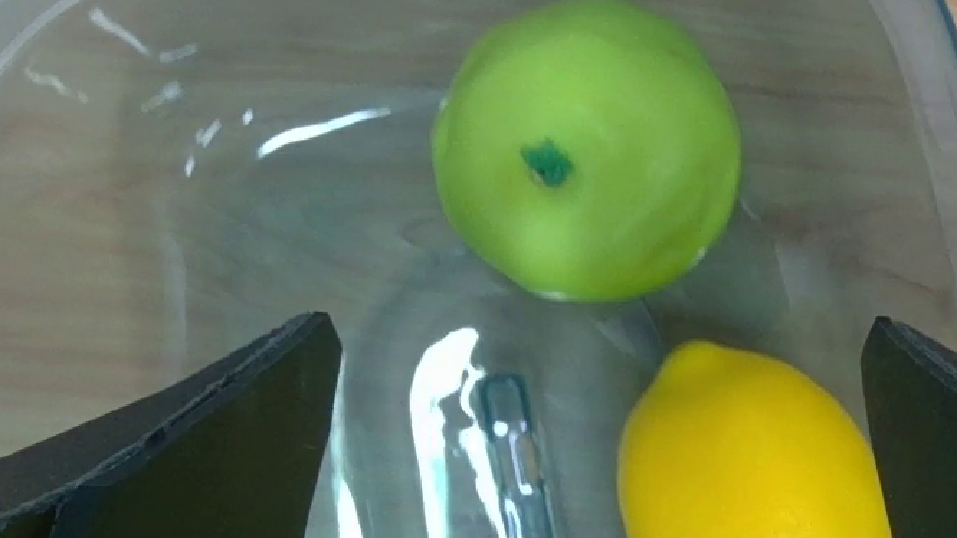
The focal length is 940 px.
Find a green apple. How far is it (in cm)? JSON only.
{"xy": [583, 128], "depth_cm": 21.4}
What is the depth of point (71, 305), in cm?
28.8
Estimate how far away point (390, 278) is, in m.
0.287
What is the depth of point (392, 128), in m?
0.290
